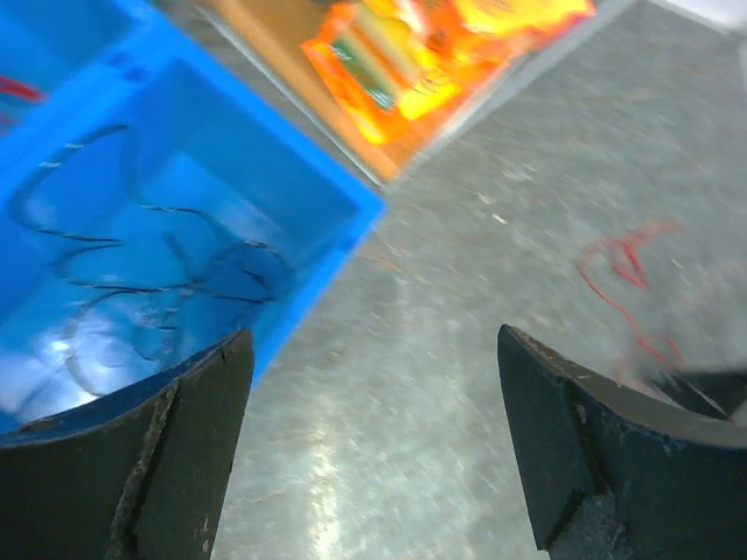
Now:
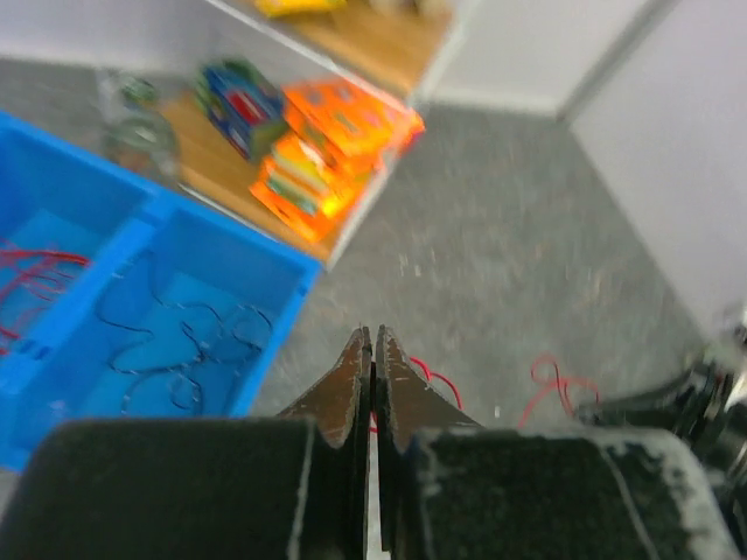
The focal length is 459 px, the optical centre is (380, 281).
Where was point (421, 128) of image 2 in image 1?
[585, 14]
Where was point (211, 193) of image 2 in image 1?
[248, 36]
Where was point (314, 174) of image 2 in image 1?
[404, 48]
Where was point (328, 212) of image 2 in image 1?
[409, 112]
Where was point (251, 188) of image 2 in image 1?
[306, 46]
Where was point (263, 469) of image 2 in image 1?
on the gripper
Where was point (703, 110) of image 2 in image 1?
out of view
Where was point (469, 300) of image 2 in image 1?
[553, 273]
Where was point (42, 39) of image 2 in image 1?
out of view
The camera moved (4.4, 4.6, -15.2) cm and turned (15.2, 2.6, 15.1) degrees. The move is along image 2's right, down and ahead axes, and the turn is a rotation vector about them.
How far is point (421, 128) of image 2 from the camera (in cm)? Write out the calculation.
Same point in image 1: (585, 14)
Lens distortion: small
Corrected for the turn = (585, 14) rotated by (-15.2, -2.6, -15.1) degrees = (487, 125)
Shift in x = 487 − 421 = 66 px
Pixels from centre = 487 − 380 = 107 px
Depth = (focal length × move right − pixels from centre × move ahead) / shift = (459 × 4.4 − 107 × (-15.2)) / 66 = (2019.6 − (-1626.4)) / 66 = 3646 / 66 = 55.2 cm
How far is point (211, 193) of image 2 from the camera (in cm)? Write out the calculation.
Same point in image 1: (248, 36)
Lens distortion: small
Corrected for the turn = (248, 36) rotated by (-15.2, -2.6, -15.1) degrees = (198, 213)
Shift in y = 213 − 193 = 20 px
Pixels from centre = 213 − 281 = -68 px
Depth = (focal length × move down − pixels from centre × move ahead) / shift = (459 × 4.6 − (-68) × (-15.2)) / 20 = (2111.4 − 1033.6) / 20 = 1077.8 / 20 = 53.9 cm
